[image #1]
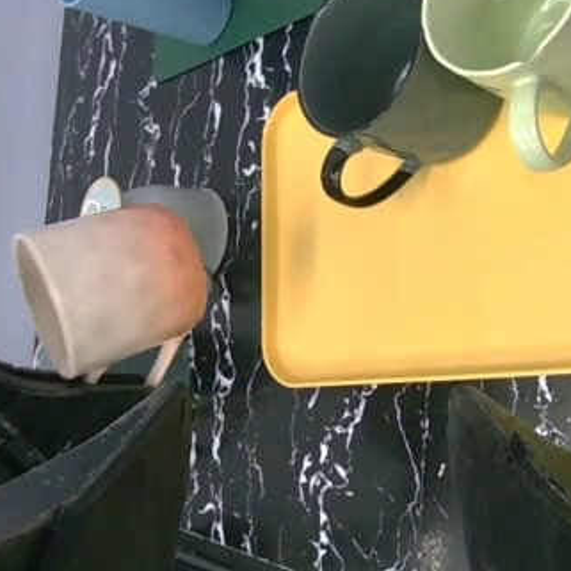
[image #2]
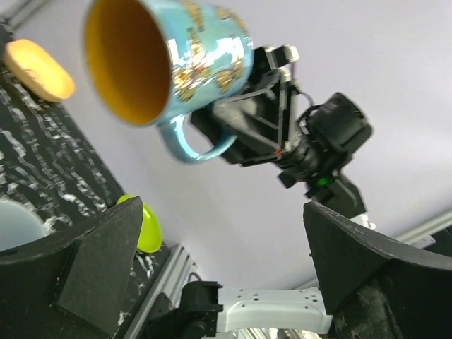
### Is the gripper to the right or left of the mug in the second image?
Right.

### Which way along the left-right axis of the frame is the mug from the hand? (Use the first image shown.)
Right.

